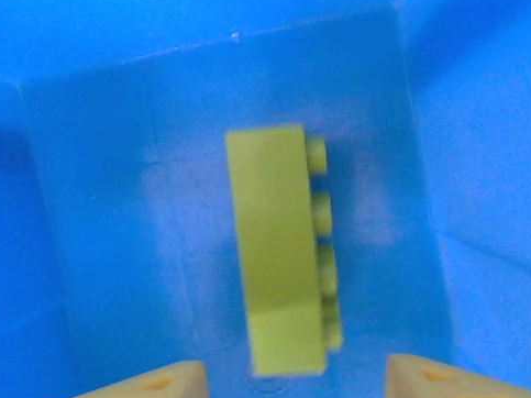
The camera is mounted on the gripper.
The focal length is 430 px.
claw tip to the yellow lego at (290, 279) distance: 25 millimetres.
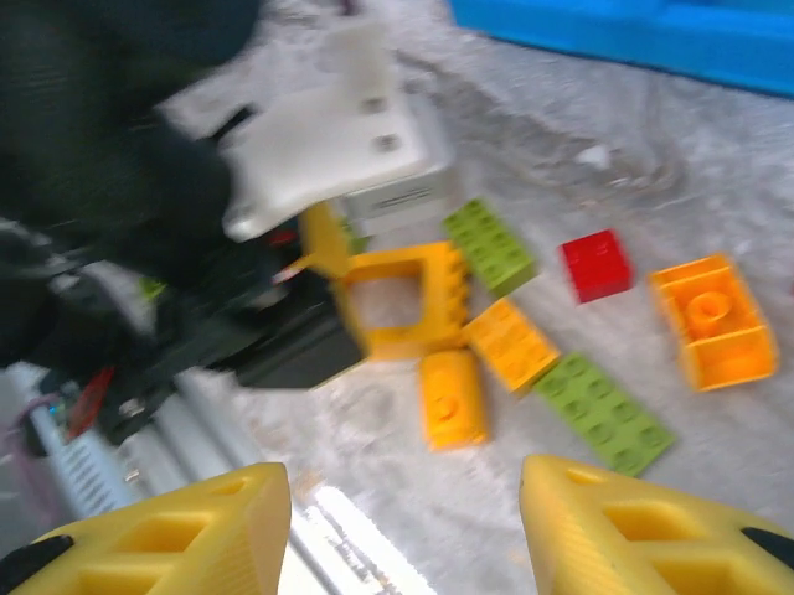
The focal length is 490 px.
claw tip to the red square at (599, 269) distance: 209 millimetres.
